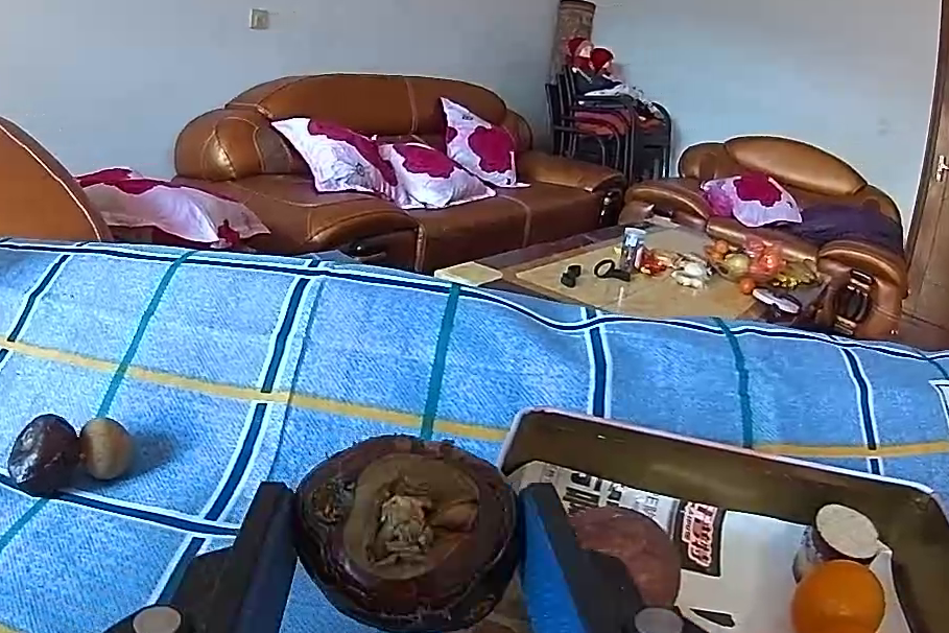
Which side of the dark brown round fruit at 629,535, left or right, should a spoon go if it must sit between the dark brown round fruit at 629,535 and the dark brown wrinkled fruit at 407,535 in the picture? left
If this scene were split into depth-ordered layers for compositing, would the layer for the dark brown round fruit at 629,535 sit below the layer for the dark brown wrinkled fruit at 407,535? yes
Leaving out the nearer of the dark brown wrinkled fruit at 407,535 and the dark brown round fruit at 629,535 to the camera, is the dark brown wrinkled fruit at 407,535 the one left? no
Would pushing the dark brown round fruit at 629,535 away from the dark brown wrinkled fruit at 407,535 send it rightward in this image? yes
